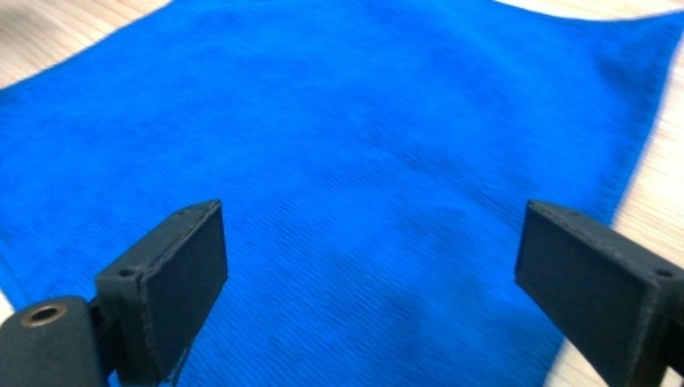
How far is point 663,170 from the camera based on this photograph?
0.511 feet

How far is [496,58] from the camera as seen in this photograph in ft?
0.646

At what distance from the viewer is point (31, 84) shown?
0.211 metres

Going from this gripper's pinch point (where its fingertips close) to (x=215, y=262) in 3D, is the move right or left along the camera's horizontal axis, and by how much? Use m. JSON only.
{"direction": "left", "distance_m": 0.041}

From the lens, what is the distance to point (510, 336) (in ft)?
0.399

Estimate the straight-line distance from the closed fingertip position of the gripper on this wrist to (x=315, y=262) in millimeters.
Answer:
39

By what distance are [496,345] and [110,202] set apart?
171mm

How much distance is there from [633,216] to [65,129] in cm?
27.7

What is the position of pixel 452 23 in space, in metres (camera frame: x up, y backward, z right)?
(0.104, -0.214, 0.068)

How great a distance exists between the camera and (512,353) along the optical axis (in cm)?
11.9

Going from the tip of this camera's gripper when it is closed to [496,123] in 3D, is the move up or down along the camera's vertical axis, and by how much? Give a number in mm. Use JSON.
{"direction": "up", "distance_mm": 41}

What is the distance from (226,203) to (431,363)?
10.4 cm

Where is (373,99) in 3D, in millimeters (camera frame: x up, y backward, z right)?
(50, -185, 17)

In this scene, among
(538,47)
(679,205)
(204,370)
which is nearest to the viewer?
(204,370)

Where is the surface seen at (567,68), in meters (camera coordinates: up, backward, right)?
(0.067, -0.187, 0.121)

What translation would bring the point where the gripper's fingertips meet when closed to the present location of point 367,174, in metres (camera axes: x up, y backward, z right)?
(0.015, -0.048, 0.003)

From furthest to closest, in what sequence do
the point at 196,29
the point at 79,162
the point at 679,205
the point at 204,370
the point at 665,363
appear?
the point at 196,29, the point at 79,162, the point at 679,205, the point at 204,370, the point at 665,363

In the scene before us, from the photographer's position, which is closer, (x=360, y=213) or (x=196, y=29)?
(x=360, y=213)

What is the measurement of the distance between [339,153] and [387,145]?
0.024 m

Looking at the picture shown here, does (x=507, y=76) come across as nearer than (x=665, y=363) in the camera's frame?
No

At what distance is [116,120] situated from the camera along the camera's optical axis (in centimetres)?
18.8

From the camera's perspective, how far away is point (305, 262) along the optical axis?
140 millimetres

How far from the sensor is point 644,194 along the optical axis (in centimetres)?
15.0

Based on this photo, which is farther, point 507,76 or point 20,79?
point 20,79

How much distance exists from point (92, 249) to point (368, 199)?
119mm

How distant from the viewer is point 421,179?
15.8cm
